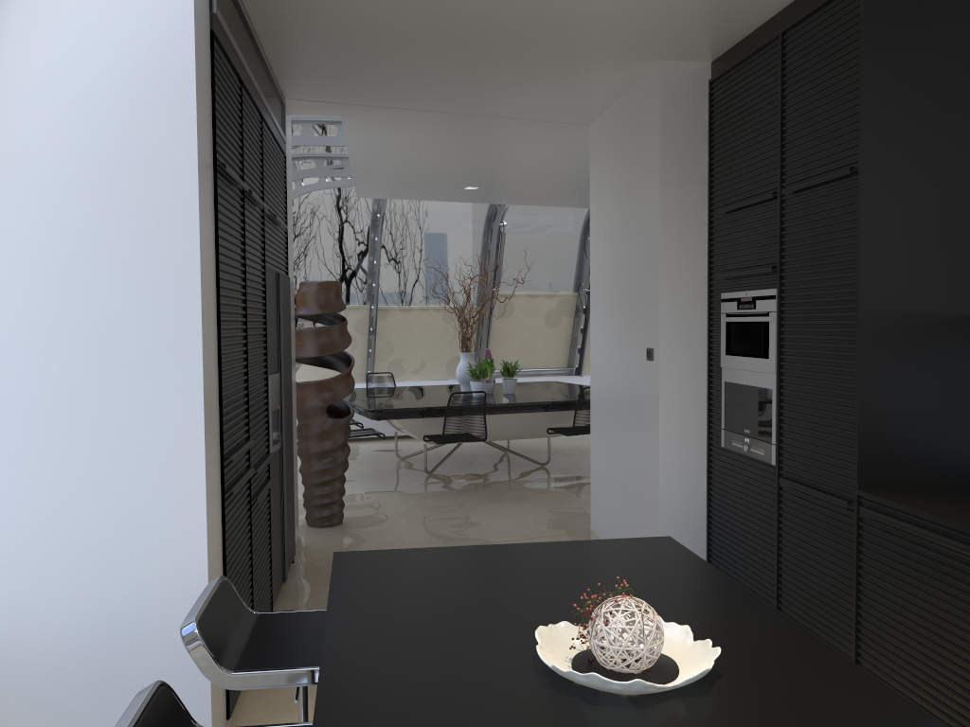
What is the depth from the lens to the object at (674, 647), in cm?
159.2
